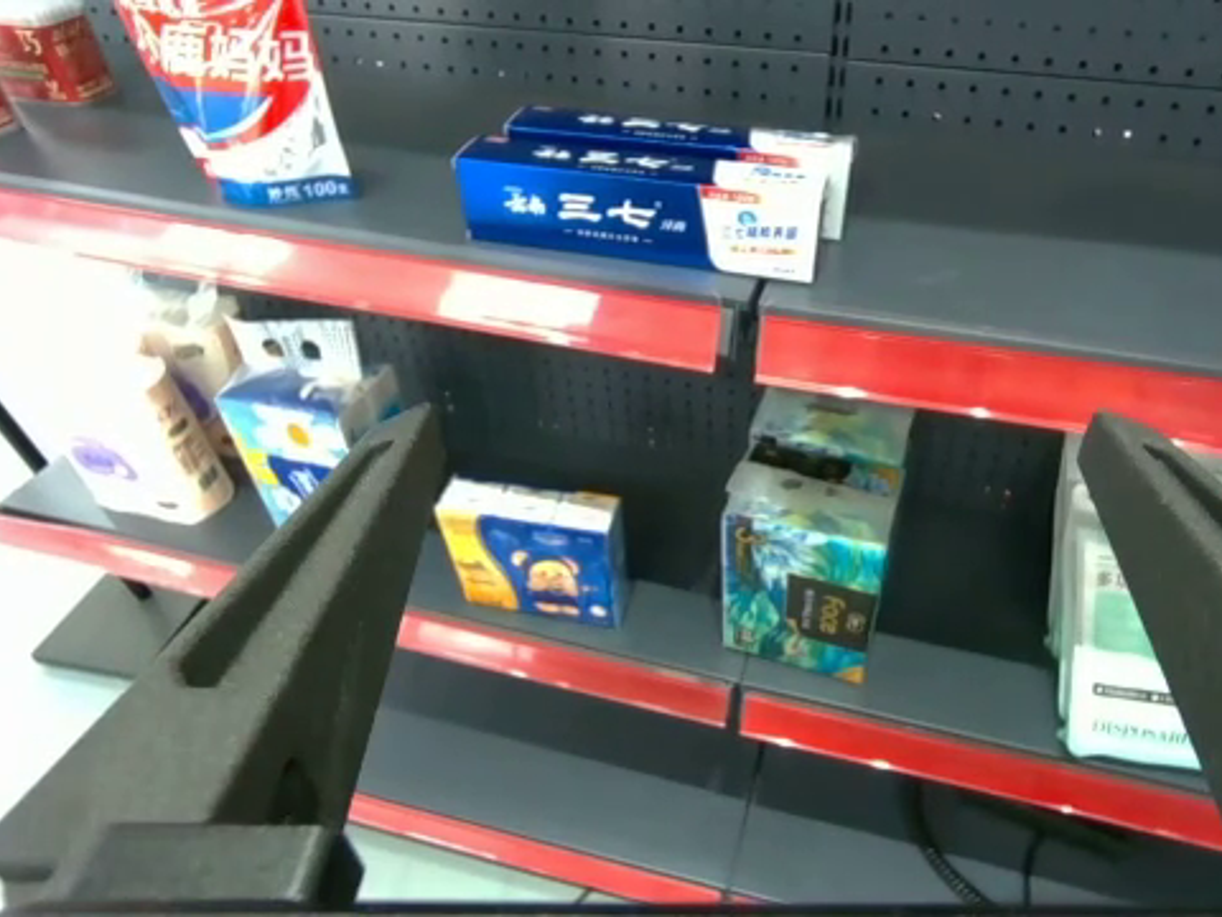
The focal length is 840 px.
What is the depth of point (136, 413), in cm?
80.8
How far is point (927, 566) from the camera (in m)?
0.881
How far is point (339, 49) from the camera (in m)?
0.763
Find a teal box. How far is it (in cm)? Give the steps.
Pixel: (803, 526)
Edge pixels: (724, 554), (880, 590)
Apparent size = √((880 - 724)² + (590 - 554)²) = 160 px
Real size ≈ 12.9 cm
Distance from the camera = focal length × real size / apparent size = 840 × 12.9 / 160 = 67.7 cm
